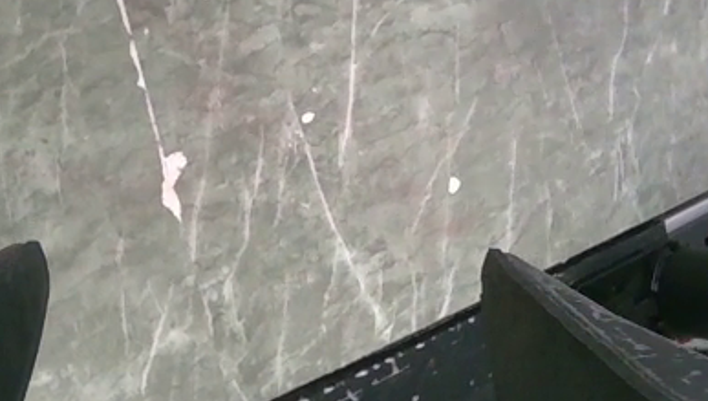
Please tell me the depth of the surface at x=361, y=96 as seen from the camera. In inches, please. Return JSON. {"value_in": 17.2}
Please compute the straight-line distance between the surface at x=368, y=262 and the surface at x=361, y=96. In inches, please. Return JSON. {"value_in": 3.6}
Distance from camera to the surface at x=562, y=118: does it exceed 50 in? Return JSON. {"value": false}
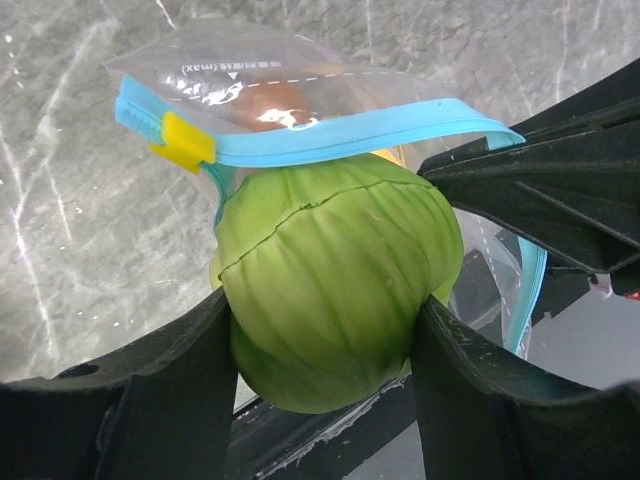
Please tell me the depth of the surface at x=392, y=320 as seen from the camera. In inches, please. Return JSON. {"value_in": 4.5}
Please compute the straight-line distance between the surface at x=560, y=66 and the surface at x=392, y=320. In inches, please. Return JSON. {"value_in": 18.0}
Distance from camera to the surface at x=124, y=295: does it exceed 19 in? Return JSON. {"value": false}
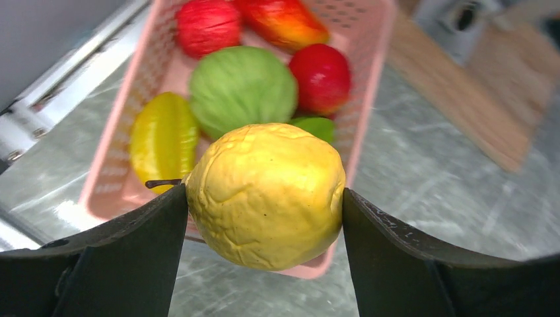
Please tell me the depth of the surface at x=510, y=63 as seen from the camera. In inches, please. Return JSON. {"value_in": 17.0}
Please compute the straight-line distance between the surface at x=370, y=90 and the surface at x=79, y=89. In inches, please. Return JSON. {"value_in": 11.9}
Distance from camera to the surface at x=49, y=105: does it exceed 20 in? Return JSON. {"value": false}
